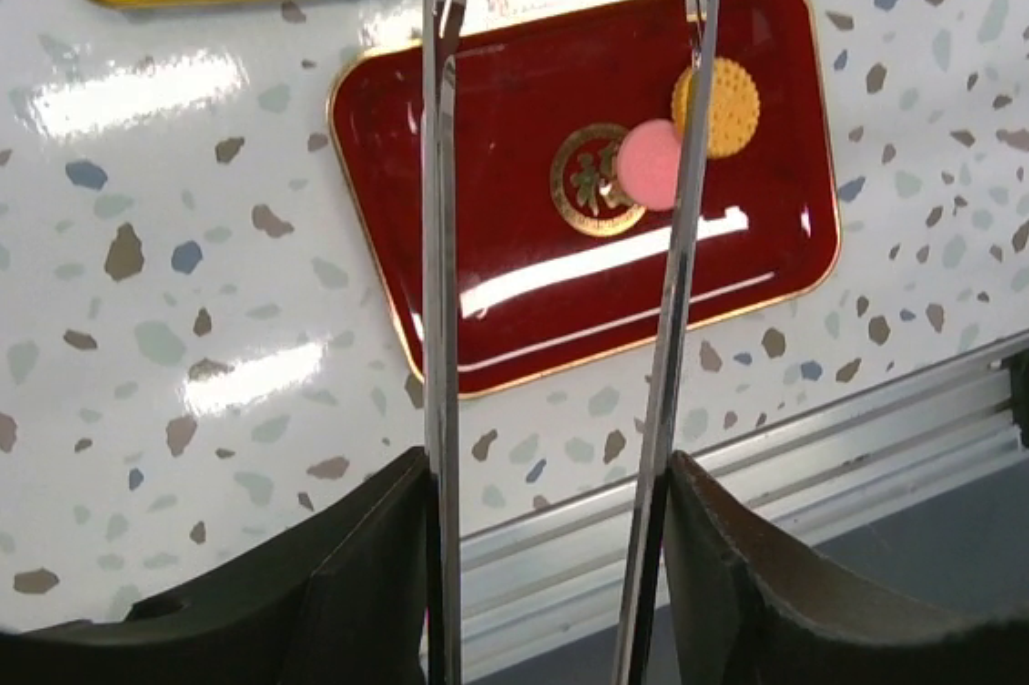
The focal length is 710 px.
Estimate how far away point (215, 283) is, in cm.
33.1
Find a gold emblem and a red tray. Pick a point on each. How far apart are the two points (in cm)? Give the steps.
Gold emblem: pixel (587, 183), depth ~ 36.0 cm
Red tray: pixel (539, 301), depth ~ 37.1 cm
Gap in the image plane ~ 6.4 cm
Depth gap = 37.1 - 36.0 = 1.1 cm
Distance = sqrt(gap in the image plane**2 + depth gap**2) = sqrt(6.4**2 + 1.1**2) = 6.5 cm
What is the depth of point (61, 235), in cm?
31.1
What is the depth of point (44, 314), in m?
0.32
